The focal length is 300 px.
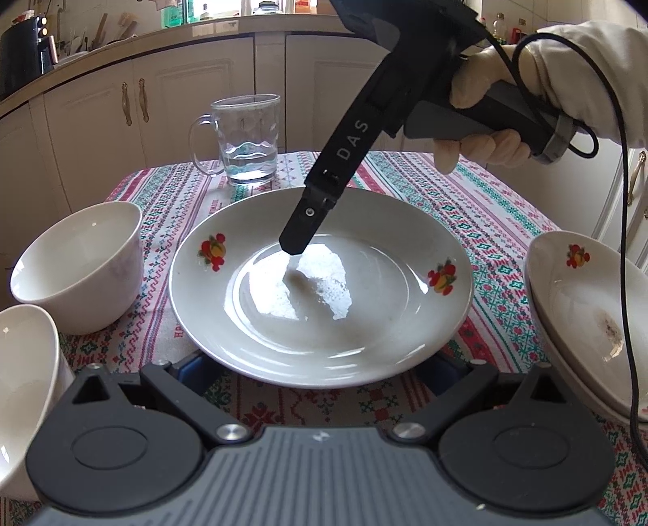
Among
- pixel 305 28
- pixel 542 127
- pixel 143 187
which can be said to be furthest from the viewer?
pixel 305 28

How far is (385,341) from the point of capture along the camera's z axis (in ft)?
0.504

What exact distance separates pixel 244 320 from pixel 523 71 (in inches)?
8.89

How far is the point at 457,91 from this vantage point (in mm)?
131

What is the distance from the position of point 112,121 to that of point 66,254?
0.811 m

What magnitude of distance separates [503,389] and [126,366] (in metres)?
0.185

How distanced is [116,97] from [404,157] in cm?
84.5

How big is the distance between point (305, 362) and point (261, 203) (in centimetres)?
12.1

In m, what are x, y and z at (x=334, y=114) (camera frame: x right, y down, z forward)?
(0.040, -0.472, 0.815)

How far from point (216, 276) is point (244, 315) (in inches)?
1.30

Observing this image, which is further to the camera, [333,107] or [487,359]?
[333,107]

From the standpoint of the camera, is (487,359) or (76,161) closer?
(487,359)

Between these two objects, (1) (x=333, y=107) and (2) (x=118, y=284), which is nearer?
(2) (x=118, y=284)

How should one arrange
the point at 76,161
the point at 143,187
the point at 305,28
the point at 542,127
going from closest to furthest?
the point at 542,127 → the point at 143,187 → the point at 305,28 → the point at 76,161

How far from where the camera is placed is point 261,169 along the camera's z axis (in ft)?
1.051

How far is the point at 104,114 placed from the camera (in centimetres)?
65.2

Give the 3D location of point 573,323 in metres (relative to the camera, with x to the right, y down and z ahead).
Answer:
(0.186, 0.038, 0.162)

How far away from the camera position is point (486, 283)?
202 mm

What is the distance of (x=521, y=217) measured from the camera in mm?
289

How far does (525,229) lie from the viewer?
0.272m

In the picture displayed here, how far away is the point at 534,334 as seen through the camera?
6.39 inches

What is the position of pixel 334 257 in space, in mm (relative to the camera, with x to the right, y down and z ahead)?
(9, -10, 203)

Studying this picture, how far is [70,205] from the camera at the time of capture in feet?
2.618
